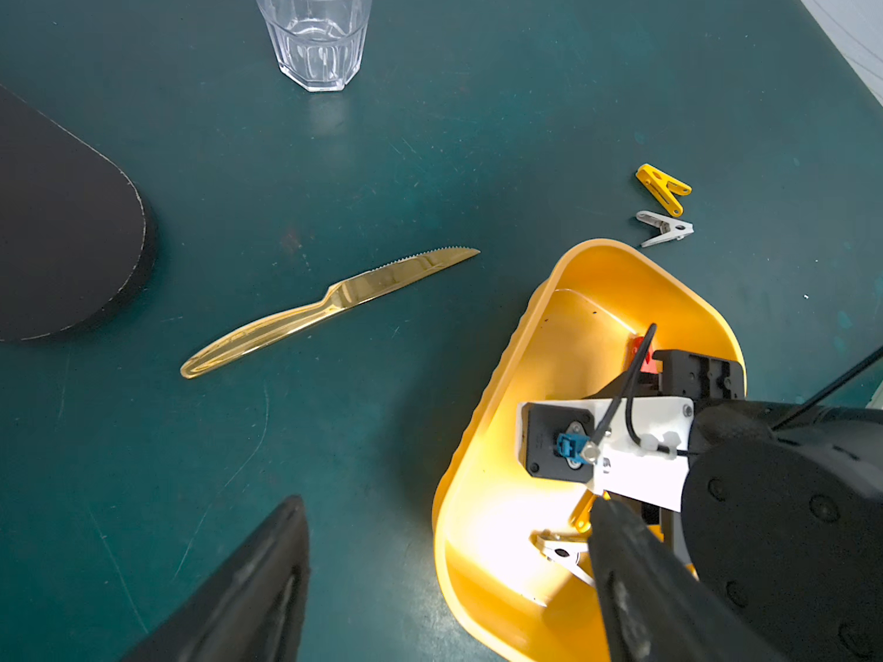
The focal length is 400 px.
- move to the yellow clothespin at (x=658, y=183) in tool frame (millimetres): right: 190 / up: 14 / forward: 313
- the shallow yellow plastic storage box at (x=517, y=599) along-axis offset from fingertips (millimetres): 92
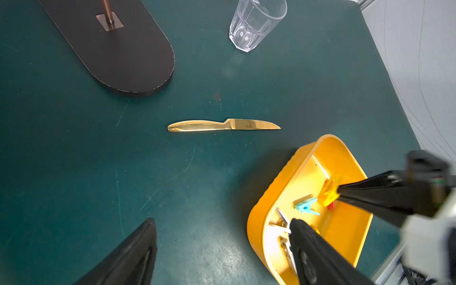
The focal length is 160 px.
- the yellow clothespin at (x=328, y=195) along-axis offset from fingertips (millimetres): 170
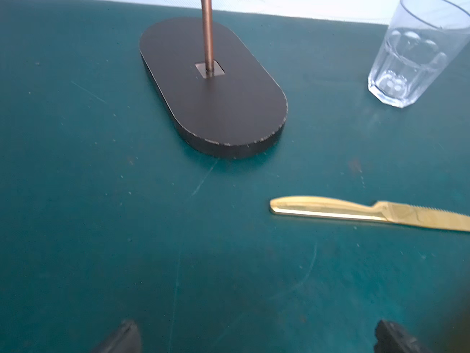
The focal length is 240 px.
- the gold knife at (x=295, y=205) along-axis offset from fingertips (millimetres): 123
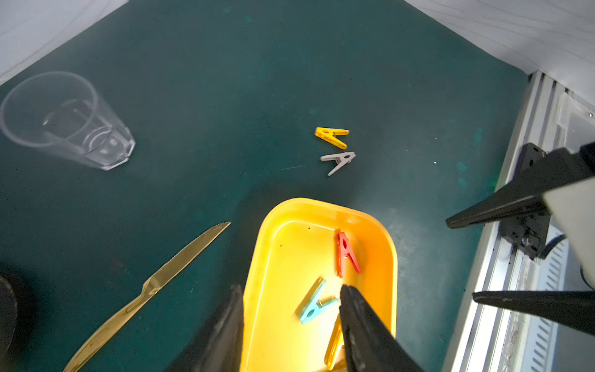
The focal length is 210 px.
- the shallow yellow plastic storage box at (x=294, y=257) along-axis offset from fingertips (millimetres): 148
